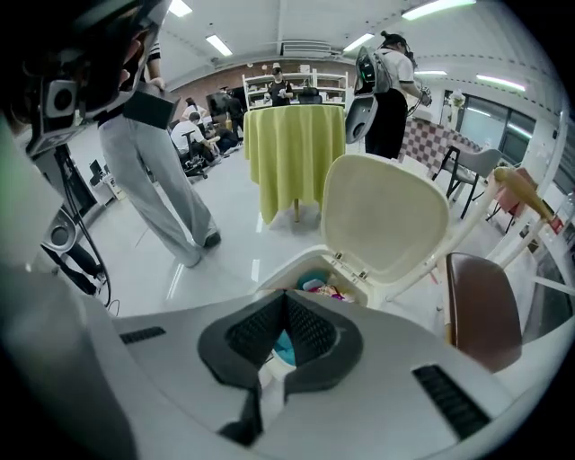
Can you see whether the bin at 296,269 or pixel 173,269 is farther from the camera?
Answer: Pixel 173,269.
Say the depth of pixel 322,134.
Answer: 58.2 cm.
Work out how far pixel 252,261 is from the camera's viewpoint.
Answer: 81.1 cm.
